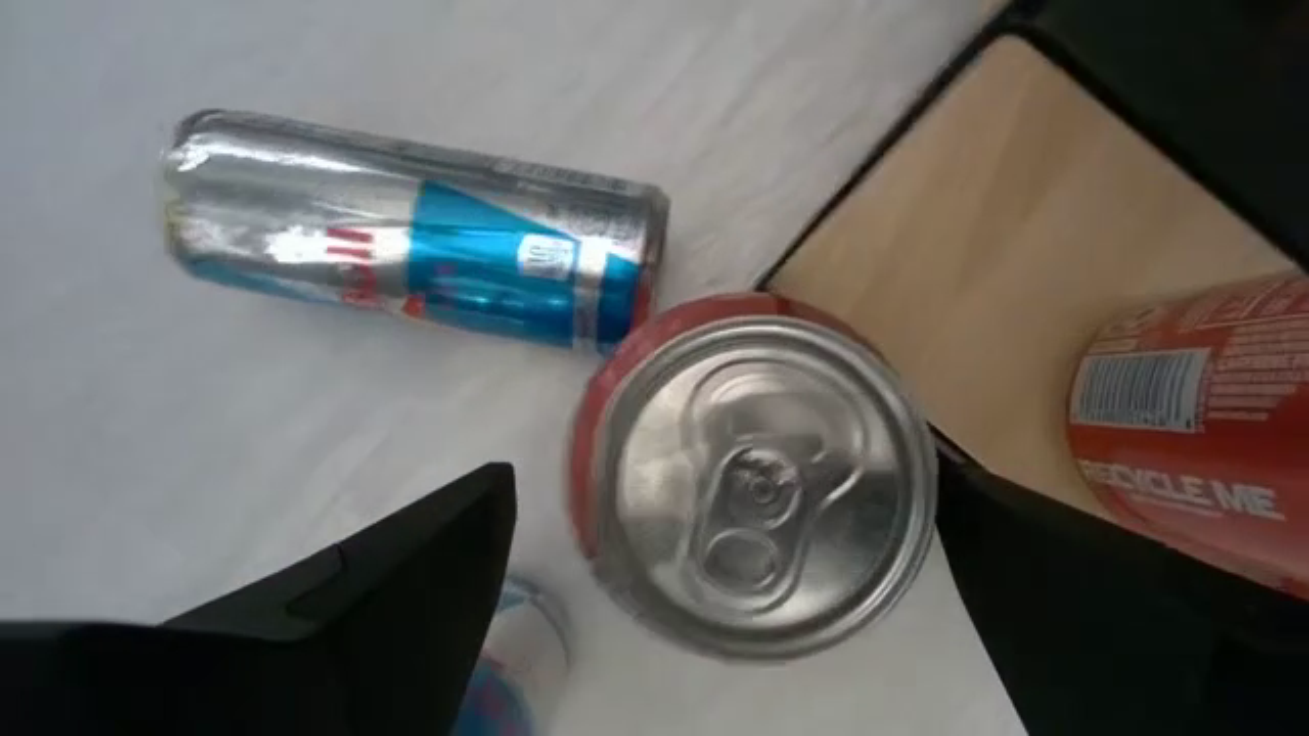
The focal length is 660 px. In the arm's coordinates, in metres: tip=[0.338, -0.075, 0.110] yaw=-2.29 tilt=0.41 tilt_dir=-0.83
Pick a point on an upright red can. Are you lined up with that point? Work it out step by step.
Upright red can: at (755, 475)
Going straight down, the gripper lands at: (721, 489)
Error right in the image ≈ 0.004 m
Error up in the image ≈ 0.003 m
Image right, in the arm's axes = (cos(yaw), sin(yaw)) = (cos(-2.29), sin(-2.29)) = (-0.659, -0.752)
Image up, in the arm's axes = (-sin(yaw), cos(yaw)) = (0.752, -0.659)
Move = error right * image right + error up * image up = 0.004 * (-0.659, -0.752) + 0.003 * (0.752, -0.659) = (0.000, -0.005) m
New position = tip + move = (0.338, -0.075) + (0.000, -0.005) = (0.338, -0.080) m
Distance to move = sqrt(0.000^2 + (-0.005)^2) = 0.005 m
Lined up (within 0.02 m)? 0.005 < 0.02, so yes
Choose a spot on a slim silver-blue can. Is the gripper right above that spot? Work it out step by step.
Slim silver-blue can: at (410, 225)
Going straight down, the gripper lands at: (721, 489)
Error right in the image ≈ -0.075 m
Error up in the image ≈ 0.062 m
Image right, in the arm's axes = (cos(yaw), sin(yaw)) = (cos(-2.29), sin(-2.29)) = (-0.659, -0.752)
Image up, in the arm's axes = (-sin(yaw), cos(yaw)) = (0.752, -0.659)
Move = error right * image right + error up * image up = -0.075 * (-0.659, -0.752) + 0.062 * (0.752, -0.659) = (0.096, 0.016) m
New position = tip + move = (0.338, -0.075) + (0.096, 0.016) = (0.434, -0.059) m
Distance to move = sqrt(0.096^2 + 0.016^2) = 0.097 m
Lined up (within 0.02 m)? 0.097 >= 0.02, so no
